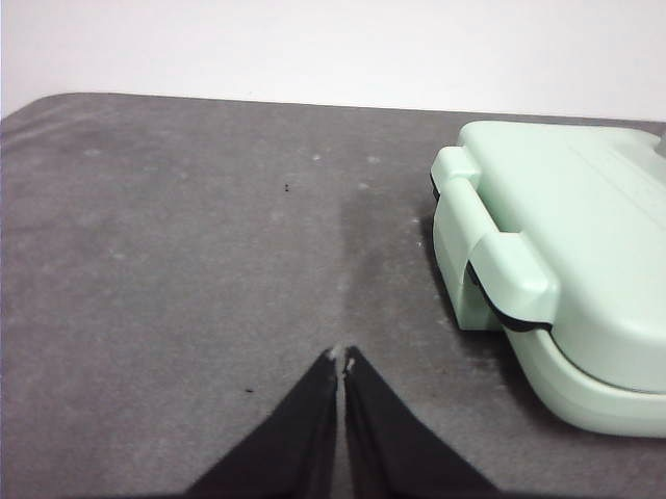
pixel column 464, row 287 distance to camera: 0.285 m.
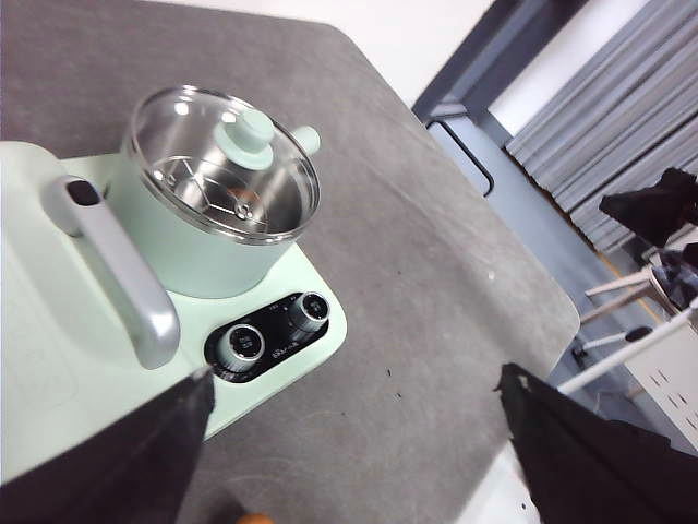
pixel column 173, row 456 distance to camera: 0.102 m.
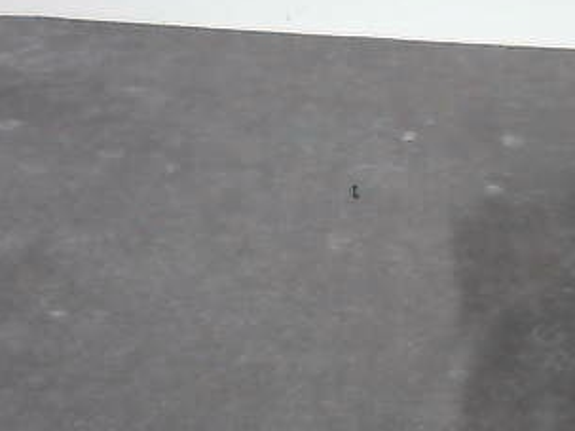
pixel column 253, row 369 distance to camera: 0.335 m.
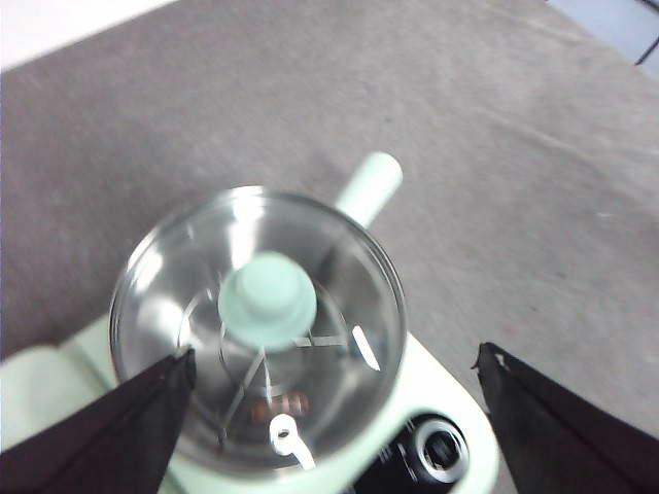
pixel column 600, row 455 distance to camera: 0.073 m.
